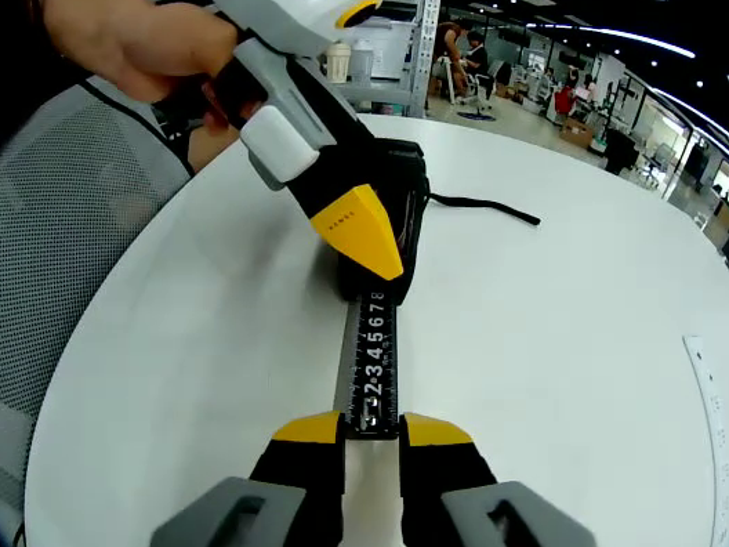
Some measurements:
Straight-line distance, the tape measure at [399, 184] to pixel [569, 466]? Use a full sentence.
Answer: From the tape measure at [399, 184] to pixel [569, 466] it is 18.2 centimeters.
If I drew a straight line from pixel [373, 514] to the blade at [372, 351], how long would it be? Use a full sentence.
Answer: From pixel [373, 514] to the blade at [372, 351] it is 8.0 centimeters.
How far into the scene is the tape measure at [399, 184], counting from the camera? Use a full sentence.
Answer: From the lens, the tape measure at [399, 184] is about 13.9 centimeters away.
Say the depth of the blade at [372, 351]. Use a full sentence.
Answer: The blade at [372, 351] has a depth from the camera of 13.8 centimeters.
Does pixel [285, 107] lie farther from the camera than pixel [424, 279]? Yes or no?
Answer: no
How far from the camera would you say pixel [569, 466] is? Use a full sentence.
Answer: In this image, the depth of pixel [569, 466] is roughly 10.4 centimeters.
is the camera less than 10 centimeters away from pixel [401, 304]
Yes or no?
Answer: no
